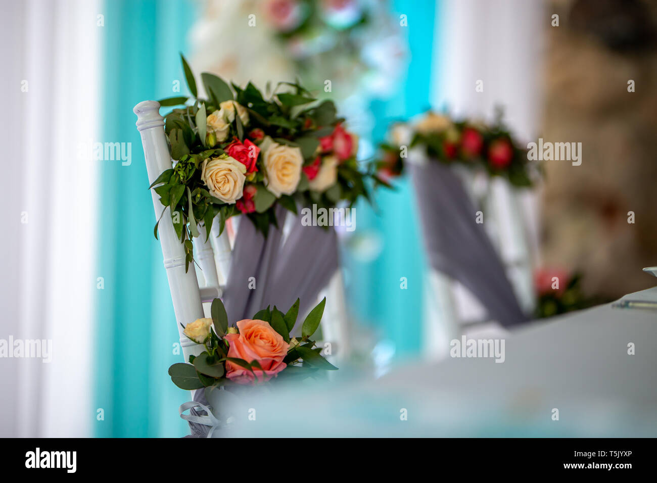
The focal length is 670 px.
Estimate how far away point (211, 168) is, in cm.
97.3
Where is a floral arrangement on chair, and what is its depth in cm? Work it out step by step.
Pixel: (253, 155)
Opposite edges: (150, 185), (357, 146)
Apparent size = √((357 − 150)² + (185 − 146)²) = 211 px
Real size ≈ 33.1 cm
Depth = focal length × real size / apparent size = 670 × 33.1 / 211 = 105.1 cm
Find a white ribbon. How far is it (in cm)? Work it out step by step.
Pixel: (199, 419)
Opposite edges: (181, 404), (219, 427)
Apparent size = √((219 − 181)² + (427 − 404)²) = 44 px
Real size ≈ 5.9 cm
Depth = focal length × real size / apparent size = 670 × 5.9 / 44 = 89.8 cm
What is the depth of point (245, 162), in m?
1.012
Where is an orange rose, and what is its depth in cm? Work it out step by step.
Pixel: (255, 350)
Opposite edges: (240, 383), (269, 324)
Apparent size = √((269 − 240)² + (383 − 324)²) = 66 px
Real size ≈ 8.7 cm
Depth = focal length × real size / apparent size = 670 × 8.7 / 66 = 88.3 cm
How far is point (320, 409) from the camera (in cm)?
67.8
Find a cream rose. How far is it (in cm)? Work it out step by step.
Pixel: (281, 167)
Opposite edges: (277, 142), (285, 194)
Apparent size = √((285 − 277)² + (194 − 142)²) = 53 px
Real size ≈ 8.2 cm
Depth = focal length × real size / apparent size = 670 × 8.2 / 53 = 103.7 cm
